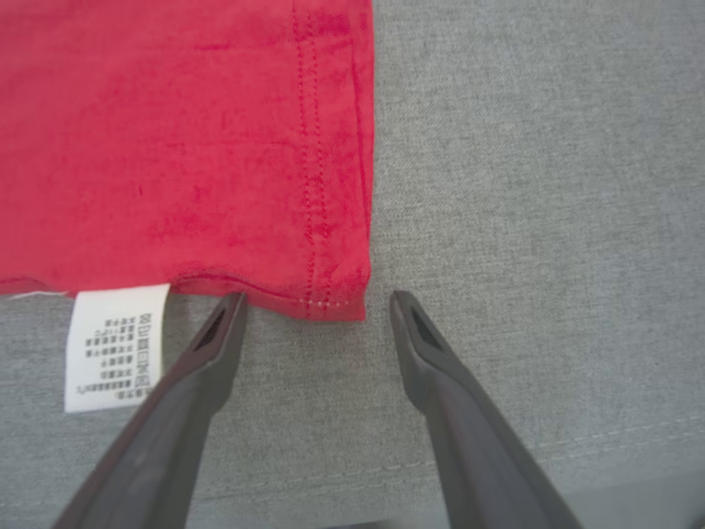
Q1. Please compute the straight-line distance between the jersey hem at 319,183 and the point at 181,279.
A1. Roughly 5.1 centimeters

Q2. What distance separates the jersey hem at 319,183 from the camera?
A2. Roughly 11.0 centimeters

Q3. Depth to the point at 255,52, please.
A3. Roughly 11.3 centimeters

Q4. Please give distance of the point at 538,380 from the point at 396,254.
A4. Roughly 5.7 centimeters

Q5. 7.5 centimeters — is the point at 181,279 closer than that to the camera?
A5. No

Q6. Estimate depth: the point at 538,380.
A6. Roughly 11.2 centimeters

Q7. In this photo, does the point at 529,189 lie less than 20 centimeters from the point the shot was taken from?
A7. Yes

